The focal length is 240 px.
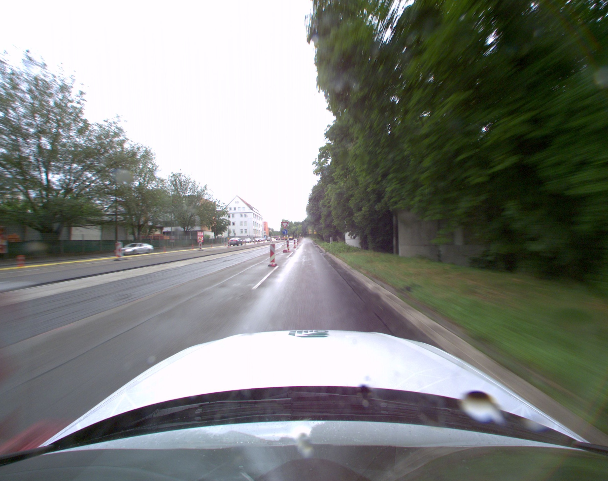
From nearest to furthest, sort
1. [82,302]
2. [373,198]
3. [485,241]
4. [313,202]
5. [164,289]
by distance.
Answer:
[82,302] → [164,289] → [485,241] → [373,198] → [313,202]

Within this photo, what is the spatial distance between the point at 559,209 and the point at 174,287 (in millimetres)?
11515

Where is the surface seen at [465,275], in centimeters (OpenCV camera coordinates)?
(502, 106, 760)

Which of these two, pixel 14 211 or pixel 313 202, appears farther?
pixel 313 202

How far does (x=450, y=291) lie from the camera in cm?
562

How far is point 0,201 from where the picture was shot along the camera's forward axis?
18.7m

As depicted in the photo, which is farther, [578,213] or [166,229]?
[166,229]

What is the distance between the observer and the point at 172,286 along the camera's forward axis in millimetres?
8029

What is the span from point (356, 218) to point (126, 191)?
25251mm

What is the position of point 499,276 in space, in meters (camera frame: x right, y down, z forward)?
(5.74, 1.05, 7.15)

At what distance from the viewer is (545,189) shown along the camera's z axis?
5435 millimetres

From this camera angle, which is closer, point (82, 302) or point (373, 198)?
point (82, 302)

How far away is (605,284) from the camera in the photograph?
4676 millimetres

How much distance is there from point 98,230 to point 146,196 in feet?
66.2

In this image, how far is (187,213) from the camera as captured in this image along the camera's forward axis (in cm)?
5000

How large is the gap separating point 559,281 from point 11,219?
115 feet

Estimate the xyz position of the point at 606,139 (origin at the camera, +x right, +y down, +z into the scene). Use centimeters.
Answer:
(490, -161, 391)

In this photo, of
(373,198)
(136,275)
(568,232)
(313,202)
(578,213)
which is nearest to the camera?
(578,213)

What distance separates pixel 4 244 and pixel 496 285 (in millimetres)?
34648

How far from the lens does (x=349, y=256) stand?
15.1m

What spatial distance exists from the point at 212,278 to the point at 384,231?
15688 mm

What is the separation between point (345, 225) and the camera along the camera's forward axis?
2606 centimetres

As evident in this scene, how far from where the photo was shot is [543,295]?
5114mm
